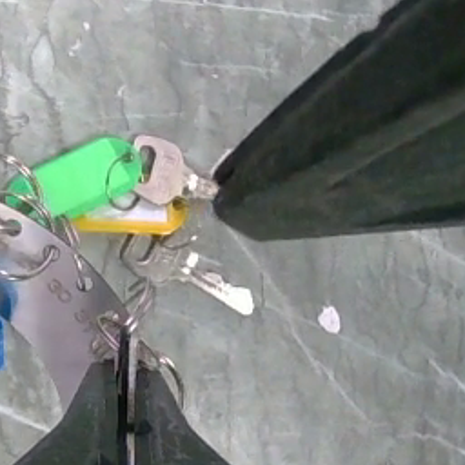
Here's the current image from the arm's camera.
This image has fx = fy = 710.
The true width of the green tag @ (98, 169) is 22 millimeters.
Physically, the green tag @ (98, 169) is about 35 millimeters in length.
